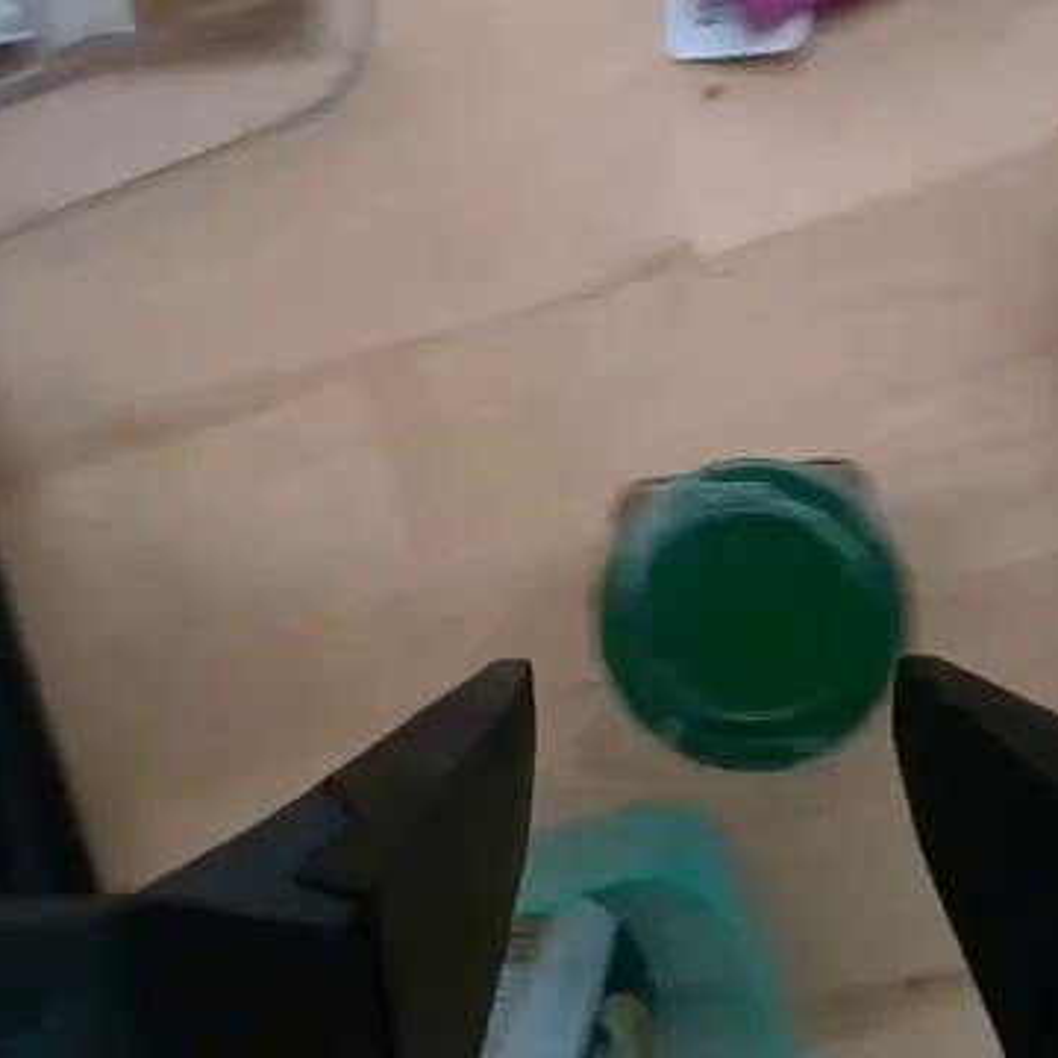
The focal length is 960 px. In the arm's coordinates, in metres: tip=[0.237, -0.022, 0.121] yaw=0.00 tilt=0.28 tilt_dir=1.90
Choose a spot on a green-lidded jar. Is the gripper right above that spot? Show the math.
Green-lidded jar: at (753, 592)
Where the gripper would land: (703, 656)
Gap right in the image ~ 0.007 m
Gap up in the image ~ 0.009 m
Image right, in the arm's axes = (cos(yaw), sin(yaw)) = (cos(0.00), sin(0.00)) = (1.000, 0.000)
Image up, in the arm's axes = (-sin(yaw), cos(yaw)) = (0.000, 1.000)
Move = gap right * image right + gap up * image up = 0.007 * (1.000, 0.000) + 0.009 * (0.000, 1.000) = (0.007, 0.009) m
New position = tip + move = (0.237, -0.022) + (0.007, 0.009) = (0.244, -0.013) m
Distance to move = sqrt(0.007**2 + 0.009**2) = 0.011 m
Lined up (within 0.02 m)? 0.011 < 0.02, so yes
